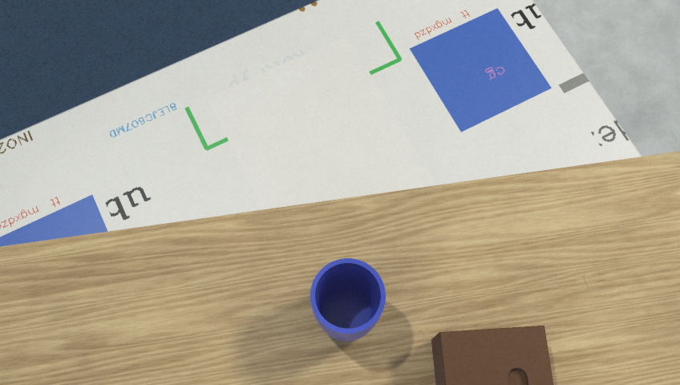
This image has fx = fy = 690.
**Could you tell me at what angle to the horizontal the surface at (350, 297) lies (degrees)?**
About 0°

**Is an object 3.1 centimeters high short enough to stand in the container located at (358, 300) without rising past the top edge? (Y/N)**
Y

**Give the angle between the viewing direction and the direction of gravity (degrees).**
About 18°

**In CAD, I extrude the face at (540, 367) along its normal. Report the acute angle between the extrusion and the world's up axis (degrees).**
About 0°

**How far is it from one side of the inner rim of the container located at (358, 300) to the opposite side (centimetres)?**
About 3.6 centimeters

